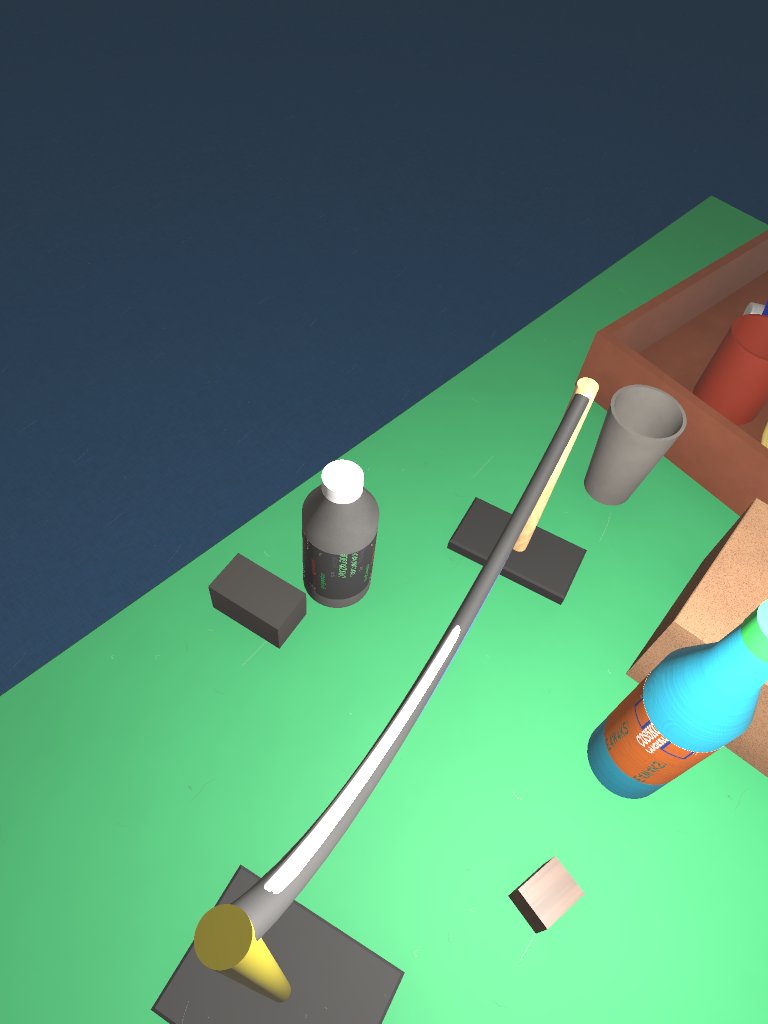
Q1. Which of pixel <27, 158> and the cup seen at <629, 449> is at the greater distance from the camera?
A1. Pixel <27, 158>

Q2. How far does the camera sit from the block seen at <258, 600>? Round it. Don't use digits.
A2. Fifty-seven centimetres

Q3. Is the bottle seen at <339, 536> less than 30 centimetres from the camera?
A3. No

Q4. Is pixel <584, 206> or pixel <665, 602> the nearer one?
A4. Pixel <665, 602>

Q5. Which of pixel <653, 647> and pixel <275, 881> is at the greater distance from the camera?
A5. Pixel <653, 647>

Q6. Estimate the real-world distance between the bottle seen at <339, 536> and the block seen at <258, 600>. Round it. Don't use digits.
A6. Nine centimetres

Q7. Which of these two is further from the camera: pixel <39, 947>, pixel <754, 484>?
A7. Pixel <754, 484>

